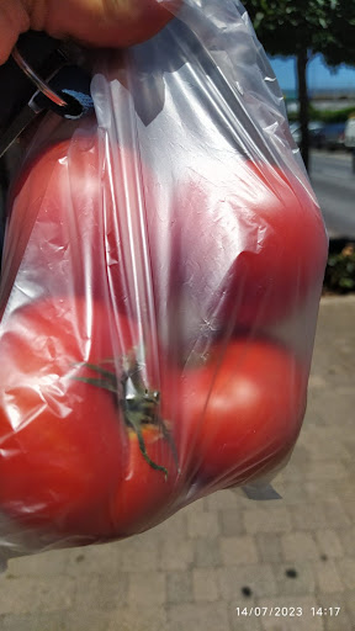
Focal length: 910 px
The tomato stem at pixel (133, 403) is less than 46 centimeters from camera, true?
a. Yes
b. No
a
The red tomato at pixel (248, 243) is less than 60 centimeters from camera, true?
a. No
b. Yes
b
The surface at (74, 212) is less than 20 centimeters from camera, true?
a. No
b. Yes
a
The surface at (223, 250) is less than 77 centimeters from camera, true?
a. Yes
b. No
a
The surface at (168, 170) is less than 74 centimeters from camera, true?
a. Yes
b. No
a
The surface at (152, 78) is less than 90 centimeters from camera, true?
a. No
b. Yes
b
